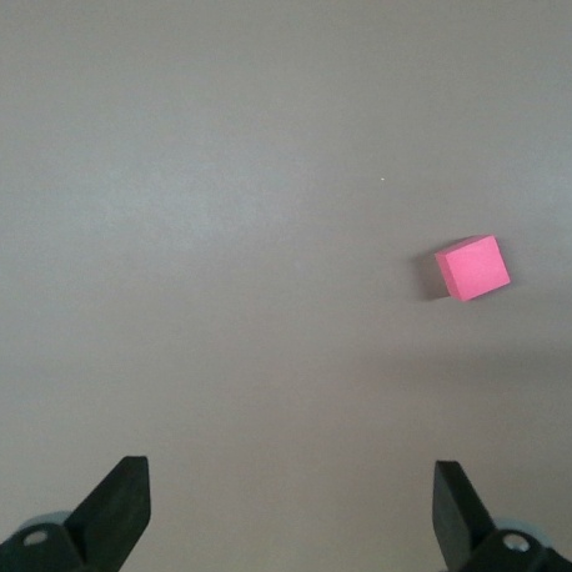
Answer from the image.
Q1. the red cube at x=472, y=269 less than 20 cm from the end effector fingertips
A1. No

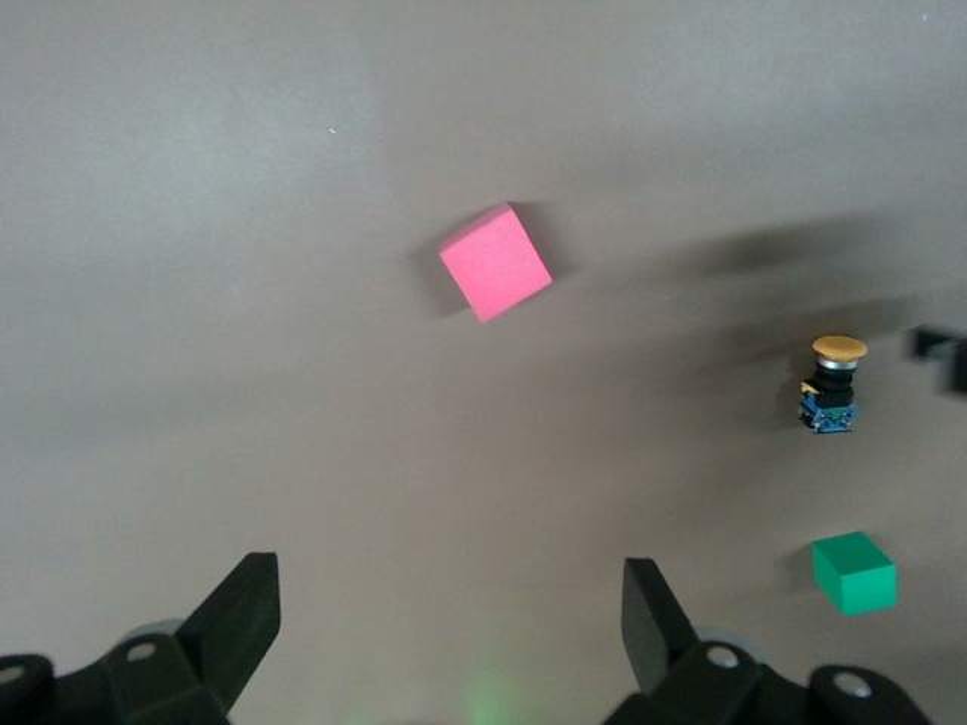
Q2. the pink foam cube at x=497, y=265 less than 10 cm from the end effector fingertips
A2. No

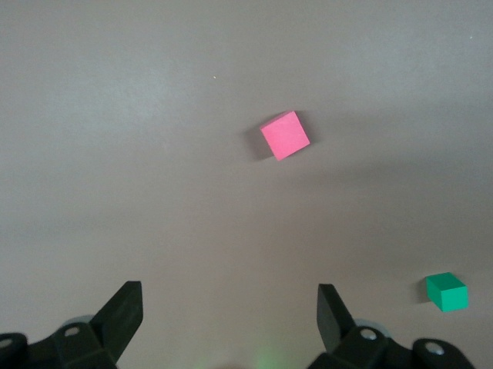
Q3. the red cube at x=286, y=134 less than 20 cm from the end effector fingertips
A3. No

